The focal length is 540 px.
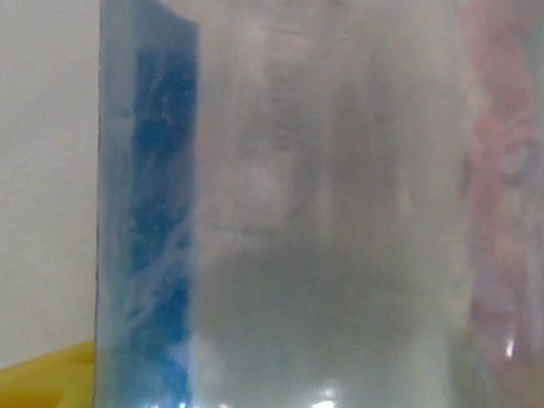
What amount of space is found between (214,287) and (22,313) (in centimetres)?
6.7

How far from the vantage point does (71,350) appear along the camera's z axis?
0.281ft

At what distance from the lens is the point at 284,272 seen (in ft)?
0.186

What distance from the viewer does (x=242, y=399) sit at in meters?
0.056

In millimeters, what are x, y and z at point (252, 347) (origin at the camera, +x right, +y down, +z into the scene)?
(-2, 15, 57)

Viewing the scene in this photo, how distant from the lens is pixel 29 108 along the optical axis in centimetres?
10.2

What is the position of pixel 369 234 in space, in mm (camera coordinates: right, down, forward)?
(10, 3, 57)

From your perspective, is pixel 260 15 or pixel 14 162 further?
pixel 14 162

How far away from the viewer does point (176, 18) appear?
59 millimetres

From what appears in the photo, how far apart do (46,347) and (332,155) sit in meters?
0.080

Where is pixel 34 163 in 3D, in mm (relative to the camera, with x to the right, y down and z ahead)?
(-45, -8, 103)

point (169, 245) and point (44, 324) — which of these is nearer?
point (169, 245)

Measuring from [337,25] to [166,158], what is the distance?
2.3 centimetres

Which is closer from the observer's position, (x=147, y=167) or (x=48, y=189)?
(x=147, y=167)

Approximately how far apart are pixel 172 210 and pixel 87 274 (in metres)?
0.057

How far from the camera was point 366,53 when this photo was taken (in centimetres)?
5.6

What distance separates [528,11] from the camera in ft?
0.321

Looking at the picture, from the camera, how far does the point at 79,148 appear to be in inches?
4.05

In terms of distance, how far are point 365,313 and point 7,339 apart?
0.081 meters

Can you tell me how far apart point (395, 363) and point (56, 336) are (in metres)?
0.076

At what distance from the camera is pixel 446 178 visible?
57 mm
